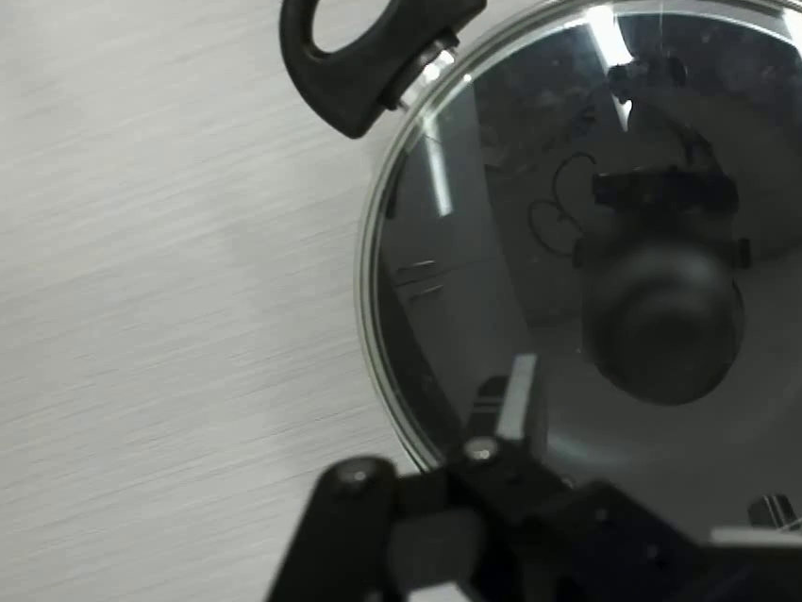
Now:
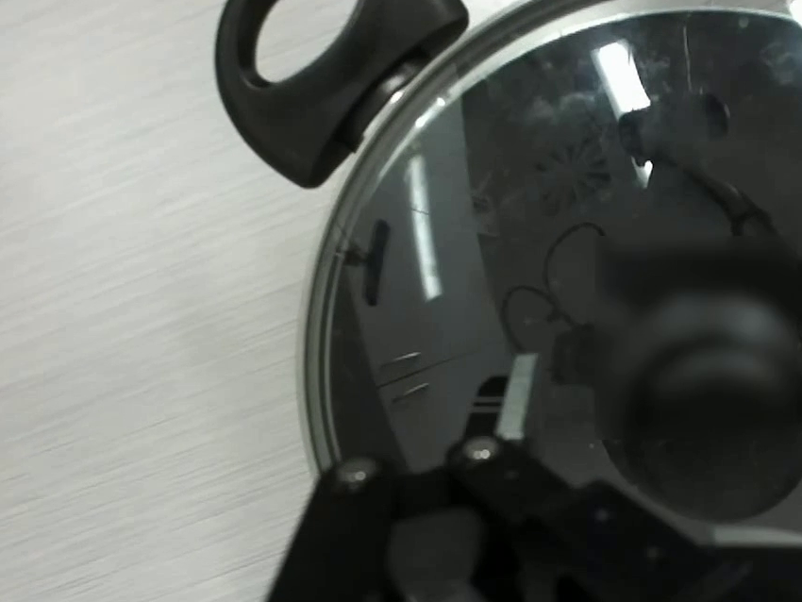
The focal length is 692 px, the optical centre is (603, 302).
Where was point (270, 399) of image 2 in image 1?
[305, 297]
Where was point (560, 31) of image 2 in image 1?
[566, 29]
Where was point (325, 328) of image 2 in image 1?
[374, 254]
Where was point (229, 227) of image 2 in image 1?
[265, 149]
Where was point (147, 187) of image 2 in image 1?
[189, 110]
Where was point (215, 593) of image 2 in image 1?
[264, 450]
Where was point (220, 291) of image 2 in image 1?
[259, 204]
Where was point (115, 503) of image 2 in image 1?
[176, 377]
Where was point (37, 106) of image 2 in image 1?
[82, 30]
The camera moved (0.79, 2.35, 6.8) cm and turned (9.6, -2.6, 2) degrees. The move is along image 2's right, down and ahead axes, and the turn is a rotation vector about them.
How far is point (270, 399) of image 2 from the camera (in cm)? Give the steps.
In image 1: (305, 297)
Lens distortion: small
Corrected for the turn = (305, 297) rotated by (-9.6, 2.6, -2) degrees = (340, 423)
Disparity in x = 340 - 270 = 70 px
Pixels from centre = 340 - 603 = -263 px
Depth = (focal length * move right - pixels from centre * move ahead) / disparity = (692 * 0.79 - (-263) * 6.8) / 70 = (546.68 - (-1788.4)) / 70 = 2335.08 / 70 = 33.4 cm
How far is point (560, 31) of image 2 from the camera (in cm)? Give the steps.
In image 1: (566, 29)
Lens distortion: small
Corrected for the turn = (566, 29) rotated by (-9.6, 2.6, -2) degrees = (591, 157)
Disparity in y = 157 - 31 = 126 px
Pixels from centre = 157 - 302 = -145 px
Depth = (focal length * move down - pixels from centre * move ahead) / disparity = (692 * 2.35 - (-145) * 6.8) / 126 = (1626.2 - (-986)) / 126 = 2612.2 / 126 = 20.7 cm
